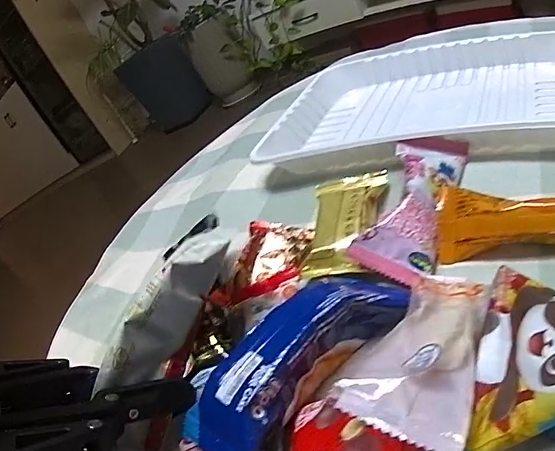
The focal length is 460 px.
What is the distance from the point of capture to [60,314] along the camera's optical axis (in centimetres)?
175.4

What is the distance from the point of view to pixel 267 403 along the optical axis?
0.18 m

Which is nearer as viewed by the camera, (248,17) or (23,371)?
(23,371)

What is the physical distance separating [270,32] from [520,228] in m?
2.04

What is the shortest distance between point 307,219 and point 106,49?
2.71m

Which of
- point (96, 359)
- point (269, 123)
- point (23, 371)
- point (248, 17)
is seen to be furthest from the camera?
point (248, 17)

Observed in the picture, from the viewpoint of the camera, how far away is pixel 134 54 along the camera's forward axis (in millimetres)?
2245

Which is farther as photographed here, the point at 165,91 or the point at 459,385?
the point at 165,91

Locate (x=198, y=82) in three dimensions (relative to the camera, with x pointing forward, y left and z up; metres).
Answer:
(2.405, 0.464, 0.797)

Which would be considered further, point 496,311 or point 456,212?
point 456,212

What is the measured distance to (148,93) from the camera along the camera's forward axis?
2.39 m

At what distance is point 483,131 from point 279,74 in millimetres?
1974

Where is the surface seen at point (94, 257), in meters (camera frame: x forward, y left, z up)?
(1.917, 0.821, -0.094)

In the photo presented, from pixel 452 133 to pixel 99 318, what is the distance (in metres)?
0.31

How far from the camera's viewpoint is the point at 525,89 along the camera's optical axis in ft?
1.12

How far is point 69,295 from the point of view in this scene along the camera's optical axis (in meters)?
1.83

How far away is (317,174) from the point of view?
363 mm

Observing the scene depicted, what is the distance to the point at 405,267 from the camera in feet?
0.75

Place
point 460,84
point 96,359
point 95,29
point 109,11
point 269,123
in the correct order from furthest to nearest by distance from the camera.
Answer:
point 95,29
point 109,11
point 269,123
point 460,84
point 96,359

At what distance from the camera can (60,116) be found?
9.711ft

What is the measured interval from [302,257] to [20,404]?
18.5 cm

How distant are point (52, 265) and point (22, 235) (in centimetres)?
122.0

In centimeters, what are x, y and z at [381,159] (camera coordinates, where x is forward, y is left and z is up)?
(32.4, -7.3, 5.0)
